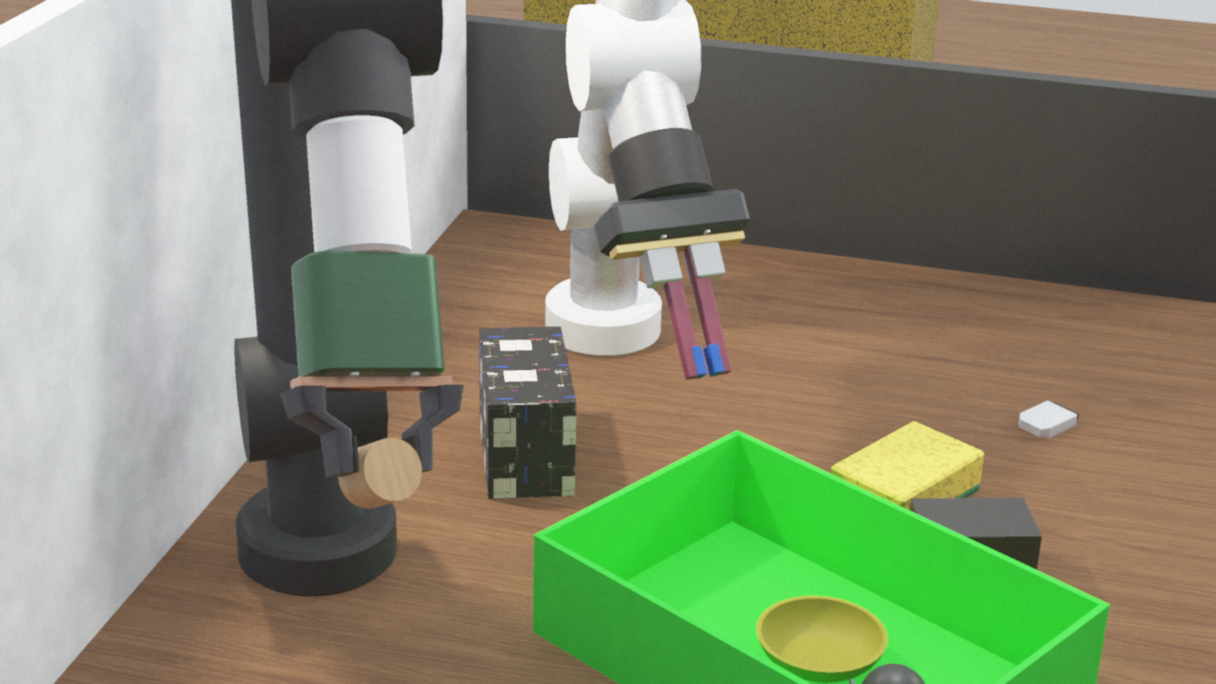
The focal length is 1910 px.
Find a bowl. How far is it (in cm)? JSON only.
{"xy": [822, 638], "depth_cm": 124.2}
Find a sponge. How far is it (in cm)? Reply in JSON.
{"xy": [914, 466], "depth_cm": 139.6}
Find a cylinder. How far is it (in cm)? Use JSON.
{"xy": [383, 474], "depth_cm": 96.2}
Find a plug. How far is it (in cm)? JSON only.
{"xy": [1047, 419], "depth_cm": 151.5}
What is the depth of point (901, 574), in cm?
127.9
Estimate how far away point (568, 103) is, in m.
1.853
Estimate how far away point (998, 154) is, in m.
1.766
